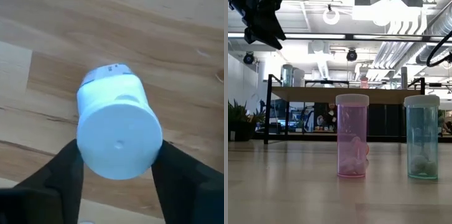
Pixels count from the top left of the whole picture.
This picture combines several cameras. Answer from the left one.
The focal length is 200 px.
Current distance from fingertips to the white round plastic medicine bottle at x=119, y=131? Reply in plain English. Answer: 21 millimeters away.
